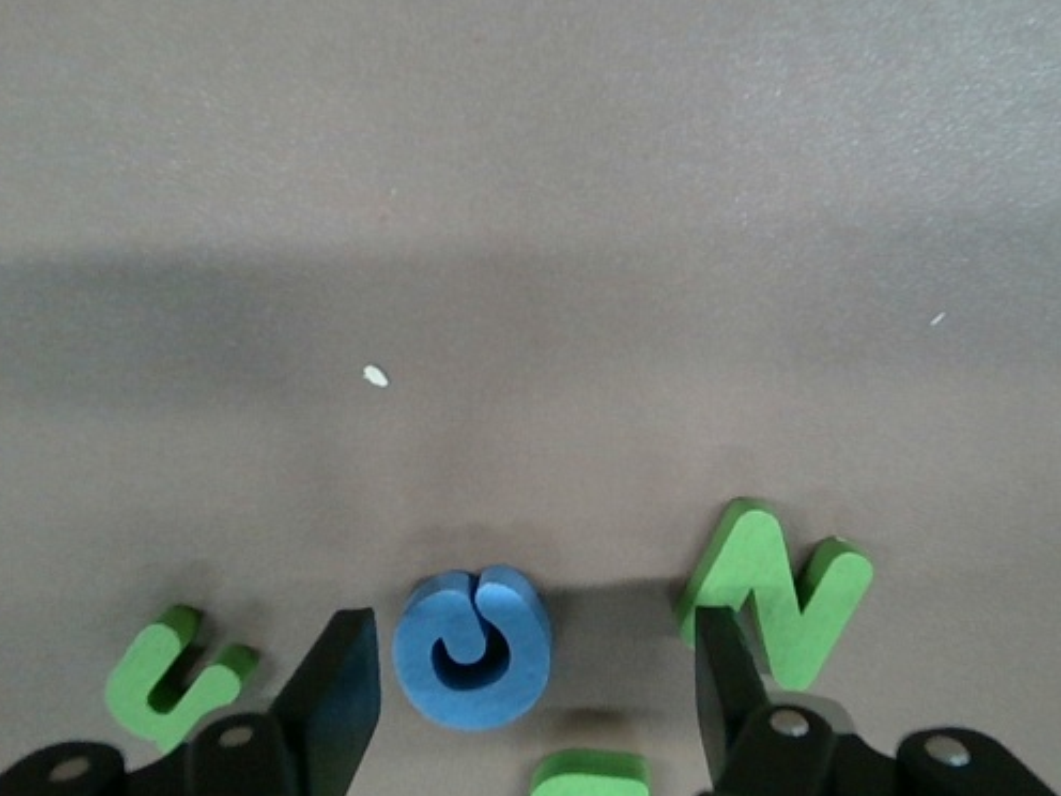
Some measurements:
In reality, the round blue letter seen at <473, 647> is 0.03 meters wide.
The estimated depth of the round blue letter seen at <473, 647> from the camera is 0.16 meters.
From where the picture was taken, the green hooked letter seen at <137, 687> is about 0.16 meters away.
